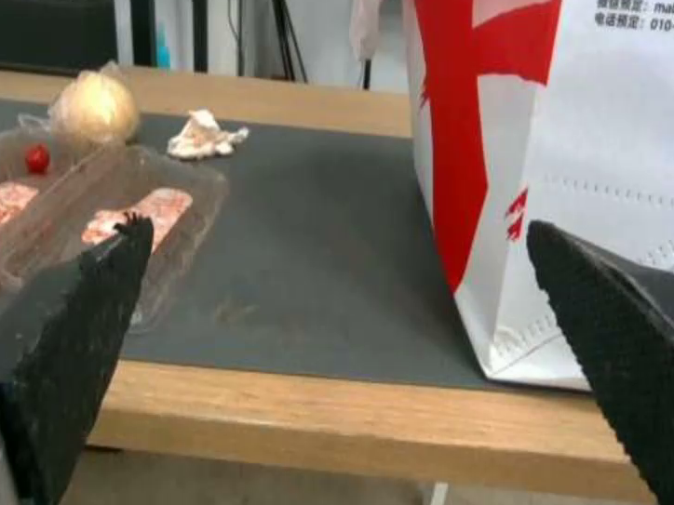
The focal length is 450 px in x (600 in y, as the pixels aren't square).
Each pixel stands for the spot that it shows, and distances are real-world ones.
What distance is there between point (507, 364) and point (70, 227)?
315 millimetres

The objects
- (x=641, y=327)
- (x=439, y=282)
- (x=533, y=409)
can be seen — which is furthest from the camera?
(x=439, y=282)

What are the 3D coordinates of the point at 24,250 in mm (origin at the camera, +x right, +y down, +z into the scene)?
(-215, -1, 296)

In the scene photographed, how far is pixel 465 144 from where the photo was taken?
0.283 meters

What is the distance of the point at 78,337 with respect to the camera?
0.083 meters

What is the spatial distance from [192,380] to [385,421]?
11.2 centimetres

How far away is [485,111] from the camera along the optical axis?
0.871 feet

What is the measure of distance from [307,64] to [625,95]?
290.1 centimetres

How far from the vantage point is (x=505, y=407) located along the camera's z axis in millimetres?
281

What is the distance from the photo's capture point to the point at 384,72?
302.1 centimetres

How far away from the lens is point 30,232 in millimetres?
304

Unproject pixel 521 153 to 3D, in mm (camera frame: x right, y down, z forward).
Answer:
(100, -41, 253)

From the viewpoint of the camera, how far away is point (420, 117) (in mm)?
337

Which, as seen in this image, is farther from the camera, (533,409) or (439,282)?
(439,282)

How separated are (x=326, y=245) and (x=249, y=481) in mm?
923

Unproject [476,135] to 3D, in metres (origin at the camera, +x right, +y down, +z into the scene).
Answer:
(0.082, -0.053, 0.274)

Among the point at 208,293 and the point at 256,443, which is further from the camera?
the point at 208,293

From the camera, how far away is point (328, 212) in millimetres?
435

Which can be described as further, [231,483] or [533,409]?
[231,483]

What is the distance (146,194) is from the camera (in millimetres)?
395

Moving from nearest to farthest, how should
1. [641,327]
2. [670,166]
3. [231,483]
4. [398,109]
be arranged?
[641,327]
[670,166]
[398,109]
[231,483]

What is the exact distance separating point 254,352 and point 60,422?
0.206 metres

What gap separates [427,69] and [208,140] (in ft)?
0.925
